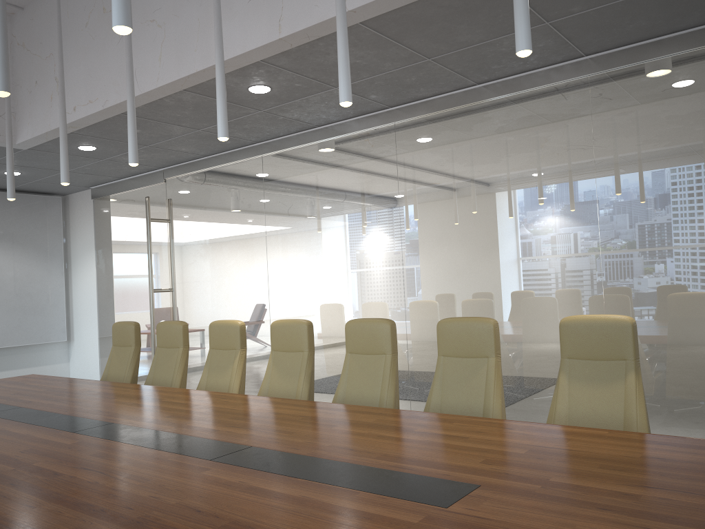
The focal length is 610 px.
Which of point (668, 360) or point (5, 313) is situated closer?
point (668, 360)

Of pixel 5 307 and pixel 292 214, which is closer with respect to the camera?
pixel 292 214

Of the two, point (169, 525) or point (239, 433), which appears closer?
point (169, 525)

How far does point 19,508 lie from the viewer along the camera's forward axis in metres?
2.26

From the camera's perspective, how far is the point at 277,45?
4598mm

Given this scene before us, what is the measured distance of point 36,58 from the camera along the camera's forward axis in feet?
22.1

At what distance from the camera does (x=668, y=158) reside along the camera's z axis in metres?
4.87

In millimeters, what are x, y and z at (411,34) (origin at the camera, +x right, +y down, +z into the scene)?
(440, -1717, 4566)

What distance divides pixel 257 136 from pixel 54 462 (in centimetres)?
508

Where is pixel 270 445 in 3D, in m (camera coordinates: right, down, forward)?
(-0.40, 0.88, 2.98)

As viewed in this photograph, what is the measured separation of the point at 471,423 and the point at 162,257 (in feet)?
22.1

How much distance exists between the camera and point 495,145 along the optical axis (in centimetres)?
577

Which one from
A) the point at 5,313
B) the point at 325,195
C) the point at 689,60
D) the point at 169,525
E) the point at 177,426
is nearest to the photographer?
the point at 169,525

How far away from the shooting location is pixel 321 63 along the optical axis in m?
5.04

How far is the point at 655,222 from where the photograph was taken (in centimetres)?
493

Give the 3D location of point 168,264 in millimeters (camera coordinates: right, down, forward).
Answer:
(-2674, 5, 8864)

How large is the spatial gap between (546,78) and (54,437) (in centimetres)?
474

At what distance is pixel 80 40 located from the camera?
6171 mm

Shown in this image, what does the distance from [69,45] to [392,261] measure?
13.2ft

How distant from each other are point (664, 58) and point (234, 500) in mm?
4680

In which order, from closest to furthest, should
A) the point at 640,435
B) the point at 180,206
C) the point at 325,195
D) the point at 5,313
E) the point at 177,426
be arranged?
1. the point at 640,435
2. the point at 177,426
3. the point at 325,195
4. the point at 180,206
5. the point at 5,313

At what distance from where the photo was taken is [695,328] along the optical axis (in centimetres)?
476

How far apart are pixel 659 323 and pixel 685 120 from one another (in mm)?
1619
